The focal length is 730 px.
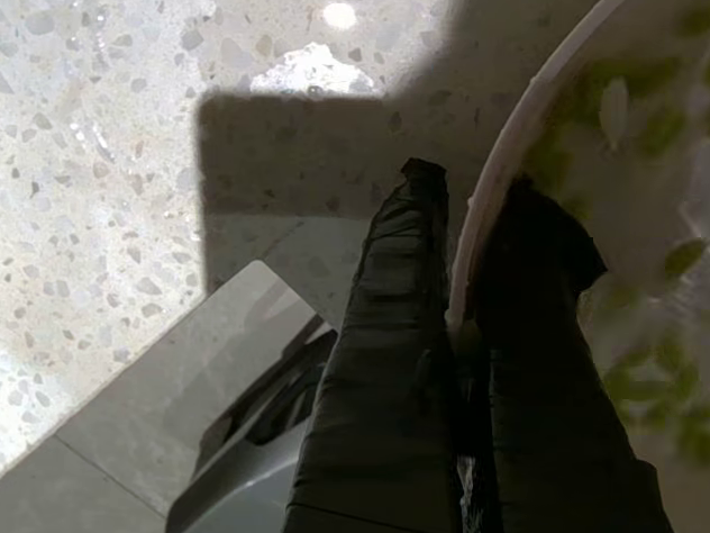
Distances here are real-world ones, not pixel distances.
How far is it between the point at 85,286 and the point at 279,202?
4.5cm

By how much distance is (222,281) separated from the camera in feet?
0.478

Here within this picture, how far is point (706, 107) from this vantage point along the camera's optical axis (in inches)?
4.87

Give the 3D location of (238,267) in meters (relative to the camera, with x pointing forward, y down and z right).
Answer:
(0.144, 0.000, -0.023)

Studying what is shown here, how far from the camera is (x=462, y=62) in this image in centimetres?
12.3

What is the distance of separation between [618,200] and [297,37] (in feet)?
0.211

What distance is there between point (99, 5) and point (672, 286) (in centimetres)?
11.7

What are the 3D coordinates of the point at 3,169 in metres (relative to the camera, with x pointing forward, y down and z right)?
(0.139, -0.019, -0.066)

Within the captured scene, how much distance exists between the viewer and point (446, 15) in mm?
120

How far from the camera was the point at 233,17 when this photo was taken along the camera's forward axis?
0.406ft

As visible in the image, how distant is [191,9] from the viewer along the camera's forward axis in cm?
12.4

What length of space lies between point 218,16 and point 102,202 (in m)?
0.043

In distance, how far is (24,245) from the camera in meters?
0.146

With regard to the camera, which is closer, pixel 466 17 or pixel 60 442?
pixel 466 17

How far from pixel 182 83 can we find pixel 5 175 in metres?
0.040

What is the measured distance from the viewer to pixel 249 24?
12.4cm

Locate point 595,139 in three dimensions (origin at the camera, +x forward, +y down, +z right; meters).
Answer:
(0.124, -0.022, 0.042)

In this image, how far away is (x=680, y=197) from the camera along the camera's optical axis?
0.435ft

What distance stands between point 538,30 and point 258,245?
0.211ft
